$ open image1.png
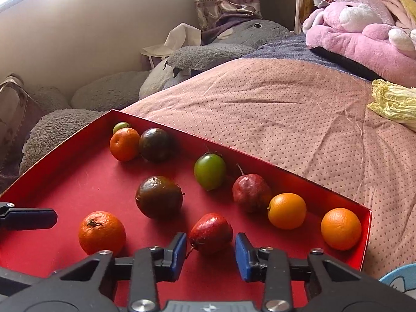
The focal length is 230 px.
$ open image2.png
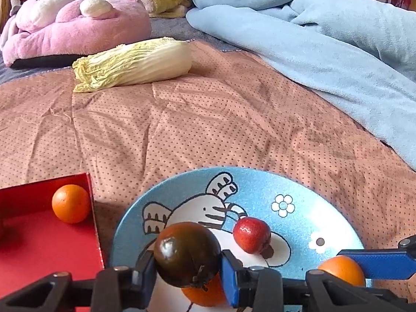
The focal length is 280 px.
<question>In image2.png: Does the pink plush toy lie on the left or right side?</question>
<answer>left</answer>
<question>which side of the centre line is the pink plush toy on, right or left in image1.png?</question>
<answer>right</answer>
